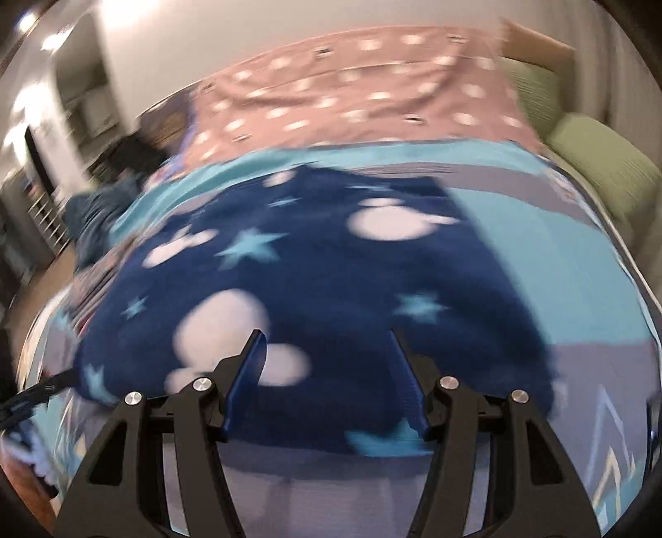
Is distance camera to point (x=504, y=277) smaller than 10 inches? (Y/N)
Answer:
Y
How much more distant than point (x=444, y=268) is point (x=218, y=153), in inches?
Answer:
26.4 inches
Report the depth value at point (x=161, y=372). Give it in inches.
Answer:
5.6 inches
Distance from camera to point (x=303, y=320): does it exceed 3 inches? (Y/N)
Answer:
Y
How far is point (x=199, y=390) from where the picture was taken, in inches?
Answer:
2.6 inches
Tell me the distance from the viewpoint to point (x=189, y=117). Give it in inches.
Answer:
39.5 inches
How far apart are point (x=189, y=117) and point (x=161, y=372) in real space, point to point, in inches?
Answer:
53.4 inches
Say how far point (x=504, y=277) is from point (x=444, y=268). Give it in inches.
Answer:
2.0 inches
